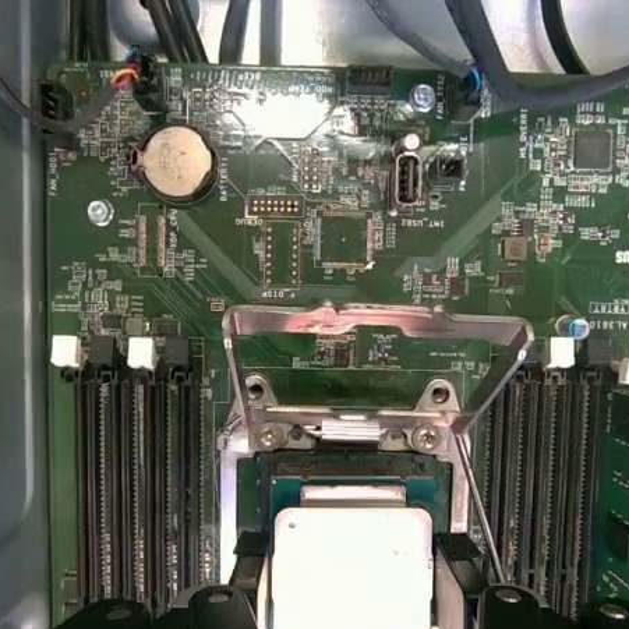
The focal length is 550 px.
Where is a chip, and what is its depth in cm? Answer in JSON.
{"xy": [593, 145], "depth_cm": 16.6}
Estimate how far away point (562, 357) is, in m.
0.152
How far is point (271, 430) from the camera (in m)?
0.165
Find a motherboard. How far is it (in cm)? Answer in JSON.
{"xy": [605, 222], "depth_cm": 16.8}
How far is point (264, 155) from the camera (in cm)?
16.5
